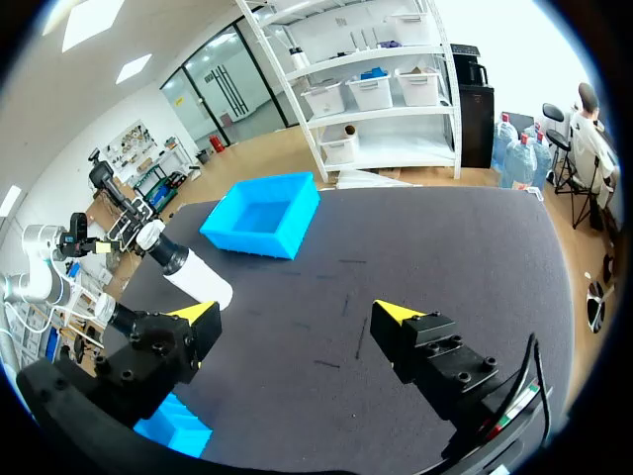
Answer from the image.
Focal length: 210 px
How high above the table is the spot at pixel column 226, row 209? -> 56 mm.
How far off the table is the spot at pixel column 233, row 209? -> 39 mm.
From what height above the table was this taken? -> 275 mm.
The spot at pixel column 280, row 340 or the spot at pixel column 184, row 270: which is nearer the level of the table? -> The spot at pixel column 280, row 340.
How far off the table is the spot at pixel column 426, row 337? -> 192 mm.
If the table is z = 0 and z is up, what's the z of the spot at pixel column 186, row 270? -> 115 mm.
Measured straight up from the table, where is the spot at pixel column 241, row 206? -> 27 mm.
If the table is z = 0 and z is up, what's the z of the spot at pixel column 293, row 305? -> 0 mm.
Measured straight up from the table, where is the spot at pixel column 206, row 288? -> 66 mm.
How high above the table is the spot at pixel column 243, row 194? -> 44 mm.
